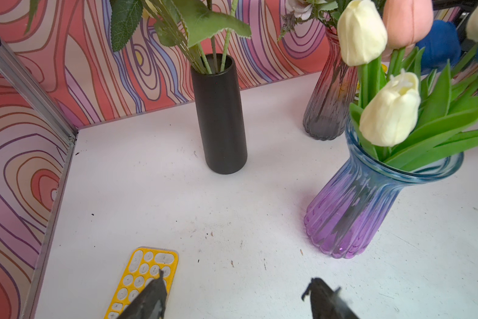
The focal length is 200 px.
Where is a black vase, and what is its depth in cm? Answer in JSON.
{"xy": [216, 89], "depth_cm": 31.5}
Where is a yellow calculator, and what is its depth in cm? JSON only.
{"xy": [151, 260], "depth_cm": 35.8}
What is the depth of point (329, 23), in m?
0.332
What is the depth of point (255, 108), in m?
0.591
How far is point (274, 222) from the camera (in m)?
0.388
